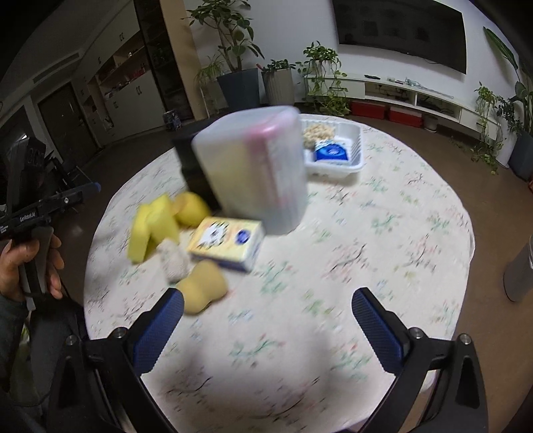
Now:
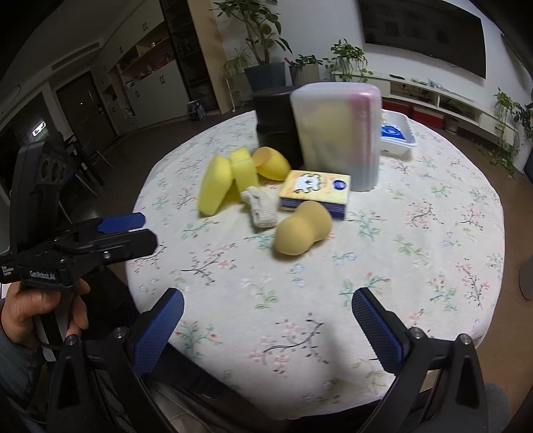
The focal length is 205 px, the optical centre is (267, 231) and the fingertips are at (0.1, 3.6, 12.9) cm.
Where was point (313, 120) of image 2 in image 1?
[216, 165]
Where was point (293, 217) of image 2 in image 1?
[186, 280]
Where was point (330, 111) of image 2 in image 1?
[230, 155]
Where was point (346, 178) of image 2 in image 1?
[254, 226]
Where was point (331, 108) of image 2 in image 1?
[231, 152]
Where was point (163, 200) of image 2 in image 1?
[111, 241]
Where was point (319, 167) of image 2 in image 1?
[231, 212]
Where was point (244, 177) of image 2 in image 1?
[159, 229]
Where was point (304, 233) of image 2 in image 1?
[194, 296]
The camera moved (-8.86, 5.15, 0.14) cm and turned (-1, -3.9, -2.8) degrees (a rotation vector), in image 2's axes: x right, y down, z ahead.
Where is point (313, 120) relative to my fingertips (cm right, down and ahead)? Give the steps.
Match in image 1: (216, 165)
Lens distortion: too large to triangulate
Depth ≈ 20.0 cm
Right of the camera ≈ 5.2 cm
Down from the camera ≈ -12.4 cm
Offset = (right, down, depth) − fingertips = (5.2, -12.4, 20.0) − (0.1, 3.6, 12.9) = (5.1, -16.0, 7.1) cm
Between the fingers? no
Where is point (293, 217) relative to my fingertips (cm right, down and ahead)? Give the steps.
Match in image 1: (186, 280)
Lens distortion: too large to triangulate
Depth ≈ 17.8 cm
Right of the camera = (x − centre x) × depth / focal length = (293 − 267) × 17.8 / 205 = 2.3 cm
Down from the camera = (y − centre y) × depth / focal length = (217 − 231) × 17.8 / 205 = -1.2 cm
Offset = (right, down, depth) − fingertips = (2.3, -1.2, 17.8) − (0.1, 3.6, 12.9) = (2.2, -4.8, 4.9) cm
Between the fingers? no
